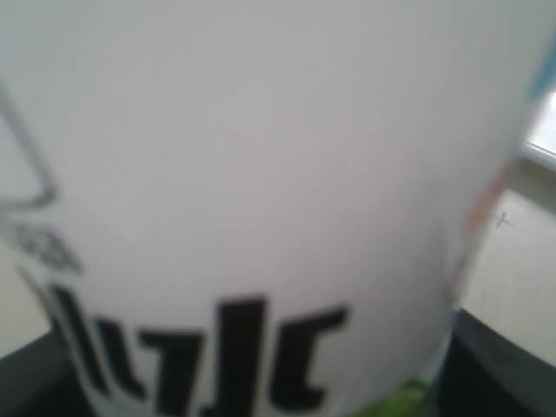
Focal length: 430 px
Input: When you look at this picture and think about how far things are from the camera, which would you say is nearer, the point at <546, 151> or the point at <539, 235>?
Output: The point at <539, 235>
Input: For this image, determine the depth of the point at <483, 300>. Report lengths in mm.
Output: About 147 millimeters
Input: I need to know which is nearer the camera, the point at <540, 289> or the point at <32, 312>.
Output: The point at <540, 289>
Input: What's the spatial distance between the point at <546, 267> and the point at <483, 300> in mm?
Output: About 27 millimeters
Input: Report the depth value at the point at <545, 241>. Report lengths in mm.
Output: About 160 millimeters
Input: Distance of the point at <546, 267> from the lens in mm?
Output: About 152 millimeters
Input: How far off is the point at <546, 151> from the point at <539, 235> in mm?
Output: About 49 millimeters
